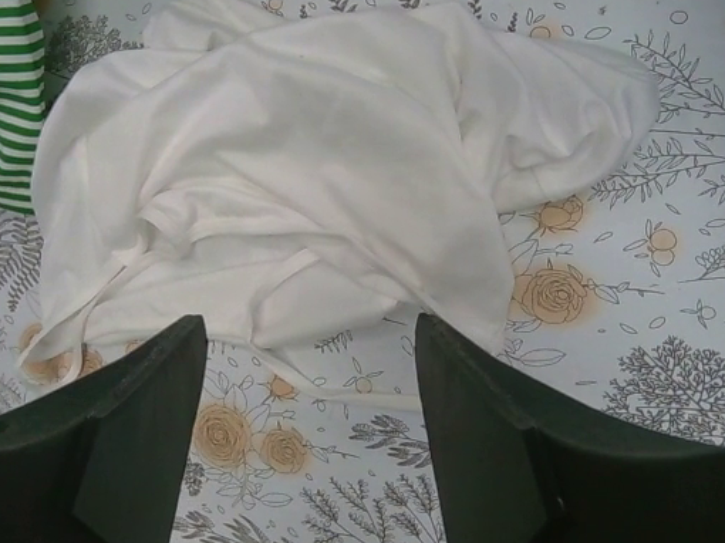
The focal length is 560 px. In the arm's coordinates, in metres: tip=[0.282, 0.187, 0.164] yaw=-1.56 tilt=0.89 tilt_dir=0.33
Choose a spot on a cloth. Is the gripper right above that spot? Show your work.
Cloth: at (277, 178)
Going straight down, the gripper lands at: (407, 287)
Offset right in the picture ≈ -0.069 m
Offset up in the picture ≈ 0.053 m
Picture right, in the arm's axes = (cos(yaw), sin(yaw)) = (cos(-1.56), sin(-1.56)) = (0.011, -1.000)
Picture up, in the arm's axes = (-sin(yaw), cos(yaw)) = (1.000, 0.011)
Move = offset right * picture right + offset up * picture up = -0.069 * (0.011, -1.000) + 0.053 * (1.000, 0.011) = (0.052, 0.070) m
Target = tip + move = (0.282, 0.187) + (0.052, 0.070) = (0.334, 0.257) m
Length of the move = sqrt(0.052^2 + 0.070^2) = 0.087 m
Lined up (within 0.02 m)? 0.087 >= 0.02, so no
